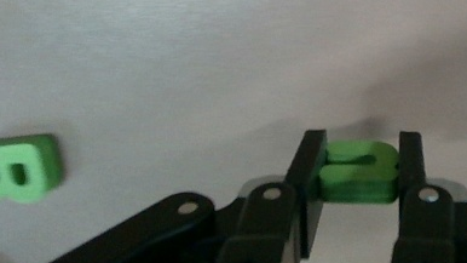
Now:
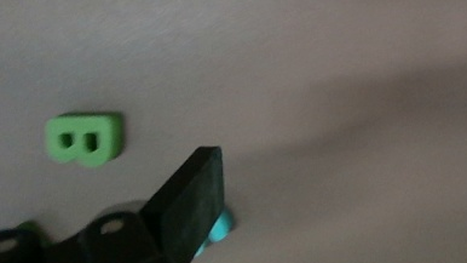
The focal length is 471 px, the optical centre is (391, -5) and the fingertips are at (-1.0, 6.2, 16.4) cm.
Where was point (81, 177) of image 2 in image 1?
[15, 214]
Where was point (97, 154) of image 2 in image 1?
[29, 187]
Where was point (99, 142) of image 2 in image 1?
[29, 173]
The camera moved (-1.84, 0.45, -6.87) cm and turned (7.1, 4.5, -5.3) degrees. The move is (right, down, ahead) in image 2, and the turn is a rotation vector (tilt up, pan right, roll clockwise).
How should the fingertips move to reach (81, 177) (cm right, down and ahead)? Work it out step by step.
Same point in image 1: (15, 214)
Lens distortion: small
Corrected for the turn = (15, 214) rotated by (-7.1, -4.5, 5.3) degrees = (-104, 266)
Parallax in x = -104 - 81 = -185 px
Pixels from centre = -104 - 391 = -495 px
Depth = (focal length * move right - pixels from centre * move ahead) / parallax = (471 * (-1.84) - (-495) * (-6.87)) / (-185) = (-866.64 - 3400.65) / (-185) = -4267.29 / (-185) = 23.1 cm
Right of the camera: about -15.4 cm
Down from the camera: about 9.0 cm
From the fingertips = (right, down, depth) - fingertips = (-15.4, 9.0, 23.1) - (-1.0, 6.2, 16.4) = (-14.4, 2.8, 6.7) cm
Would the fingertips close on that exact spot? no
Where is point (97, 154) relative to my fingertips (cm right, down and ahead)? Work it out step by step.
Same point in image 1: (29, 187)
Lens distortion: small
Corrected for the turn = (29, 187) rotated by (-7.1, -4.5, 5.3) degrees = (-80, 234)
Parallax in x = -80 - 97 = -177 px
Pixels from centre = -80 - 391 = -471 px
Depth = (focal length * move right - pixels from centre * move ahead) / parallax = (471 * (-1.84) - (-471) * (-6.87)) / (-177) = (-866.64 - 3235.77) / (-177) = -4102.41 / (-177) = 23.2 cm
Right of the camera: about -14.7 cm
Down from the camera: about 7.9 cm
From the fingertips = (right, down, depth) - fingertips = (-14.7, 7.9, 23.2) - (-1.0, 6.2, 16.4) = (-13.7, 1.7, 6.8) cm
Would the fingertips close on that exact spot? no
